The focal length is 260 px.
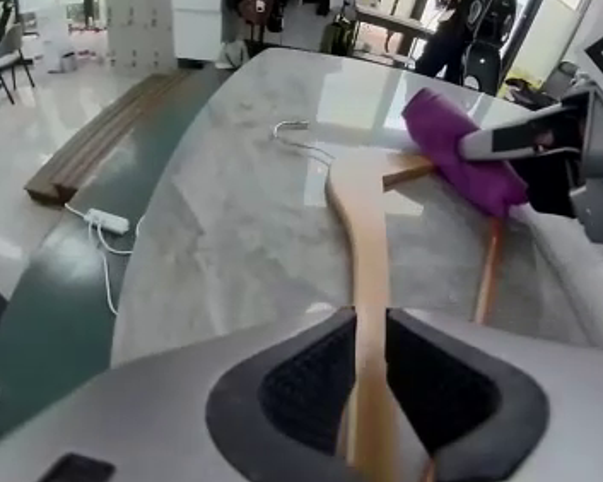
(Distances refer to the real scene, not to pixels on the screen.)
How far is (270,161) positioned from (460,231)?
0.170 m

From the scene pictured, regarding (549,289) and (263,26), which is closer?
(549,289)

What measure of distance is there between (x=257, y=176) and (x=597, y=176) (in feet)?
0.824

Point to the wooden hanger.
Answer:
(362,243)

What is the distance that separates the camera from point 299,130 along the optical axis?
248 millimetres

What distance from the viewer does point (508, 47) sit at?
211.9 cm

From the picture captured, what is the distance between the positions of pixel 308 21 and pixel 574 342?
317.2cm

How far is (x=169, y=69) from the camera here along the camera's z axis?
2.370m

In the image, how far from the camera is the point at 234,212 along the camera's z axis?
0.178 meters

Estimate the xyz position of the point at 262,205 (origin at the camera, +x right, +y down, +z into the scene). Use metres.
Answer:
(-0.028, -0.024, 0.184)

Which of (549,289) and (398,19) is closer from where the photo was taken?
(549,289)

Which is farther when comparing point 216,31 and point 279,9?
point 216,31

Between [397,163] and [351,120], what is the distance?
3.82 inches

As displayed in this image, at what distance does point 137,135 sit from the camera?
1.396m

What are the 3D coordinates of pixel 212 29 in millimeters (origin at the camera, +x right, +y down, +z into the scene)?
(-969, -1909, 1969)

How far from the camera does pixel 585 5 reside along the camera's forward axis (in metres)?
1.199

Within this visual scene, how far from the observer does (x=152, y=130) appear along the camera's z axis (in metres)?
1.437

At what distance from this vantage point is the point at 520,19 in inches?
69.84
